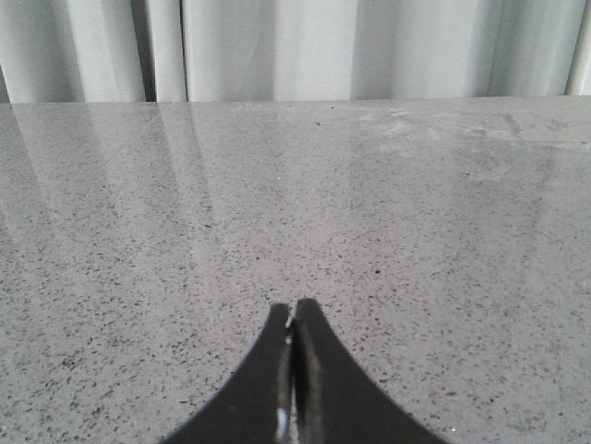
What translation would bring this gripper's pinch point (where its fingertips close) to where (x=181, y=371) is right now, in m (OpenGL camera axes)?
(-0.053, -0.041, -0.091)

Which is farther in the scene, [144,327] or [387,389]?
[144,327]

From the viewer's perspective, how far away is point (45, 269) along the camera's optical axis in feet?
0.926

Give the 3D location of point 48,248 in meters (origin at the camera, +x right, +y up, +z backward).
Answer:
(-0.162, -0.025, -0.304)

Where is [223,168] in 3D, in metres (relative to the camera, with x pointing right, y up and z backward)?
(-0.064, 0.040, -0.424)

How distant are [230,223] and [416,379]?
17.5 cm

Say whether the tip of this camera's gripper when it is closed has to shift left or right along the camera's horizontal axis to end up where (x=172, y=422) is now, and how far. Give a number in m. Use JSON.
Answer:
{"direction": "left", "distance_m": 0.052}

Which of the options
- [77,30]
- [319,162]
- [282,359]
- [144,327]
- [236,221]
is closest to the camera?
[282,359]

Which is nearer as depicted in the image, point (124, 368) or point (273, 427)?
point (273, 427)

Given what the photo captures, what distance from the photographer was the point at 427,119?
55.0 cm

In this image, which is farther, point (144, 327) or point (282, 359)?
point (144, 327)

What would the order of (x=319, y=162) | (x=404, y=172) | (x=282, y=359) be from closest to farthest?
1. (x=282, y=359)
2. (x=404, y=172)
3. (x=319, y=162)

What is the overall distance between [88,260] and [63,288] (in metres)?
0.029

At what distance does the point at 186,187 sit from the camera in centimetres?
38.7

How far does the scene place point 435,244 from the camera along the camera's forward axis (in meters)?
0.299

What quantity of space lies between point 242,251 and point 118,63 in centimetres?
45.0

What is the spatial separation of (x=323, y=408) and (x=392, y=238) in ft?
0.809

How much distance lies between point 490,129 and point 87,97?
0.547 metres

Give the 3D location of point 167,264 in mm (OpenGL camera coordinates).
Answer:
(-78, -33, -285)

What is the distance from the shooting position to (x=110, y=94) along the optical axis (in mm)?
651

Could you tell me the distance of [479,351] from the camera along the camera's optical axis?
0.707 ft

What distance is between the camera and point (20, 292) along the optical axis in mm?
262

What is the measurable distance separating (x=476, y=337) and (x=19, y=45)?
677 millimetres

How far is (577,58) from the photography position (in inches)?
24.39

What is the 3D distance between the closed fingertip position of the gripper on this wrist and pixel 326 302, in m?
0.134

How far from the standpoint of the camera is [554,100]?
1.998ft

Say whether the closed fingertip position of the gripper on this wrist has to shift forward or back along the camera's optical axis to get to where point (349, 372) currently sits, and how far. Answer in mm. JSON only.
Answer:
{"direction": "back", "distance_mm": 37}
